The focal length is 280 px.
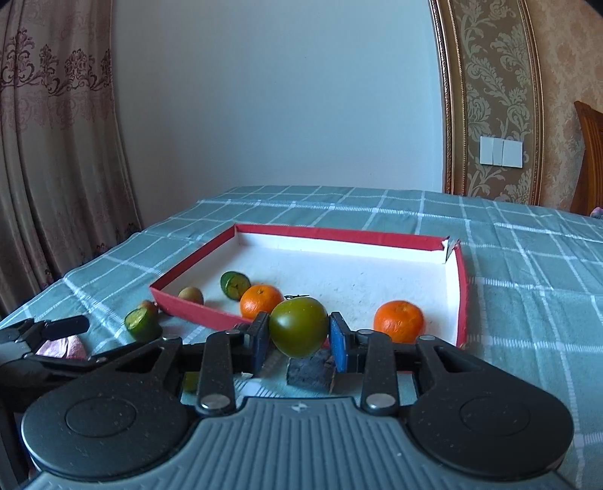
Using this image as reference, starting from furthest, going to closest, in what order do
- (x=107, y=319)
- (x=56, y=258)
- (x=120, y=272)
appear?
(x=56, y=258), (x=120, y=272), (x=107, y=319)

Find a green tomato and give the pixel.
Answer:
(299, 326)

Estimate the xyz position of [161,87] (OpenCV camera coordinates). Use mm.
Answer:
(-543, -647, 879)

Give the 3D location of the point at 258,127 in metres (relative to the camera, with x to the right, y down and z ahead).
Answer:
(-0.140, -0.427, 0.904)

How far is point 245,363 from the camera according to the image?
0.303 feet

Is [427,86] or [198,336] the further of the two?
[427,86]

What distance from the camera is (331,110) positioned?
82.6 cm

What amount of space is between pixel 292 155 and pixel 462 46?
0.69 metres

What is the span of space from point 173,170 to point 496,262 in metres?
1.10

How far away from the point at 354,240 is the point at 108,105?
1.19 m

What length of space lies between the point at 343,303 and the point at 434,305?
97 millimetres

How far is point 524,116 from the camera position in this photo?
623 millimetres

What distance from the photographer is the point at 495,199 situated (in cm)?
76.8

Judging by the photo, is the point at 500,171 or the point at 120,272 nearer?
the point at 120,272

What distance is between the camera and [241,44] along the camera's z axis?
77.9cm

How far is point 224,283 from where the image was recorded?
0.996ft

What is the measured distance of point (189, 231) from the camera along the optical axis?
0.54 m

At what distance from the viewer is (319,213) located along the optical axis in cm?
55.8
